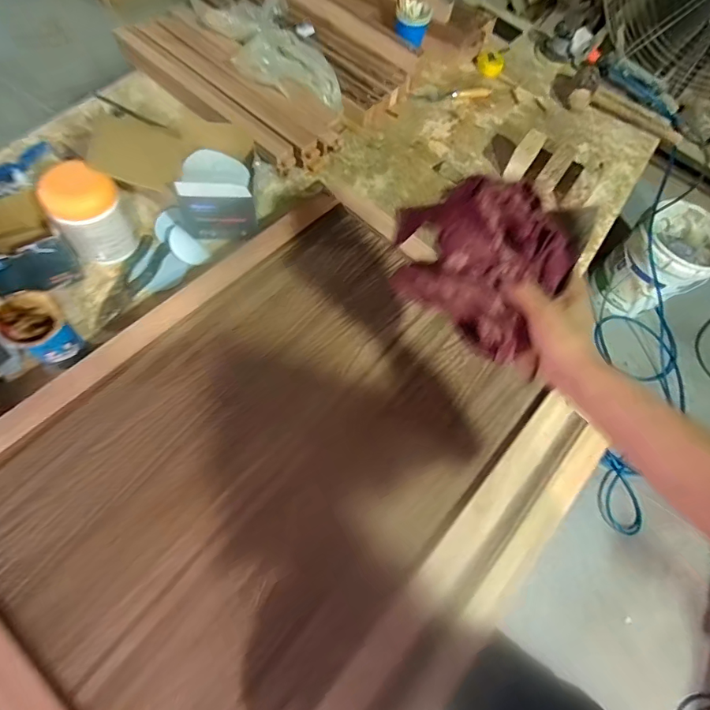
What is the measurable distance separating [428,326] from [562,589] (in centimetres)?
115.1

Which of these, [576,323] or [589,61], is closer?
[576,323]

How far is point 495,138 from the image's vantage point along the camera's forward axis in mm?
1085

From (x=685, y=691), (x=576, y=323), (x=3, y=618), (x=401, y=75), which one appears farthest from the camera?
(x=685, y=691)

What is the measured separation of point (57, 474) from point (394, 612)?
1.645 feet

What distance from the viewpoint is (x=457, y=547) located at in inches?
24.71

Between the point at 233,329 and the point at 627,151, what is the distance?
1070 mm

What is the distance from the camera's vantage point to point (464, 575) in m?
0.622

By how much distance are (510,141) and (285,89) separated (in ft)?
1.803

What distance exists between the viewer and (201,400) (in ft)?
2.208

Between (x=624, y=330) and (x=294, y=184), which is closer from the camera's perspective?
(x=294, y=184)

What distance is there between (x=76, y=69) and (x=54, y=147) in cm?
182.6

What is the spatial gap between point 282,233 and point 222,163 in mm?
157

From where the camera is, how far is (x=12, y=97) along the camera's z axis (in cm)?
212.4

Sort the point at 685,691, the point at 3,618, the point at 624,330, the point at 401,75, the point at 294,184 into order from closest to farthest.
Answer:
the point at 3,618 → the point at 294,184 → the point at 401,75 → the point at 685,691 → the point at 624,330

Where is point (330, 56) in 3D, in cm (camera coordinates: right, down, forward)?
(-5.8, -69.5, 102.3)

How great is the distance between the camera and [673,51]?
1784 millimetres

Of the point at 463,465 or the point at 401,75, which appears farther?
the point at 401,75

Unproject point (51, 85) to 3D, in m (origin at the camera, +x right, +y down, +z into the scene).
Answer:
(-1.490, -1.323, 2.158)

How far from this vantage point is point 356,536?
630 millimetres

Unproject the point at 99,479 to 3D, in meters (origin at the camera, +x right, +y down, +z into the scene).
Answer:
(-0.353, 0.172, 0.608)

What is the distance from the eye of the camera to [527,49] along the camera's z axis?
123.4 centimetres

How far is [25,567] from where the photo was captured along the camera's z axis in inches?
21.58
